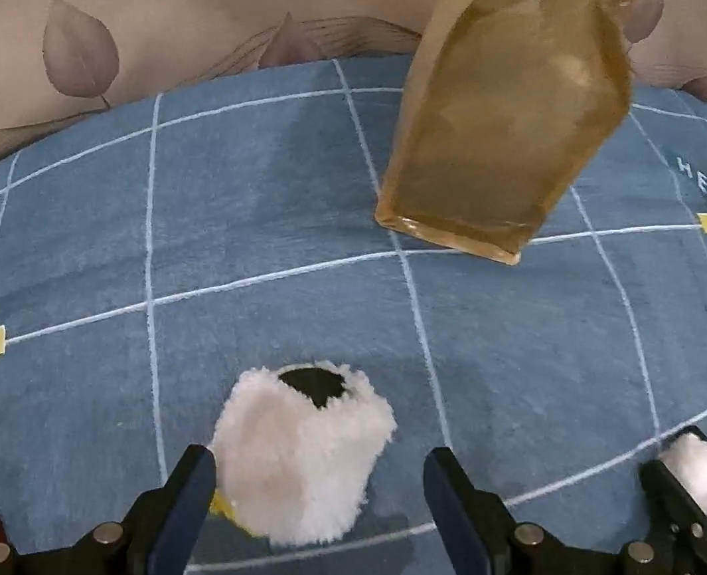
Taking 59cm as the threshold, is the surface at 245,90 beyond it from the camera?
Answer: nope
